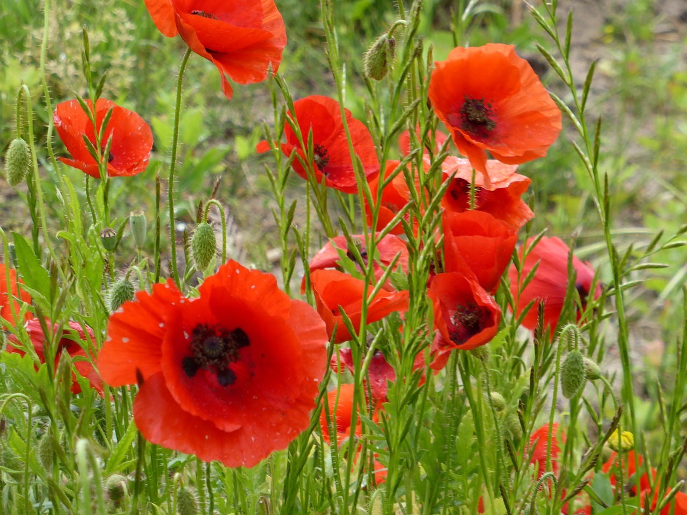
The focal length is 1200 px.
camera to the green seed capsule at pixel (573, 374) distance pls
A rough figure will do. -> 19 in
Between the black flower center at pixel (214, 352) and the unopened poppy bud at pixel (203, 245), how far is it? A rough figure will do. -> 2 in
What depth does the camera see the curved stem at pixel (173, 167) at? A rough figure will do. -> 18 in
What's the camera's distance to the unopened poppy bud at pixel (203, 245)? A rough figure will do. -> 18 in
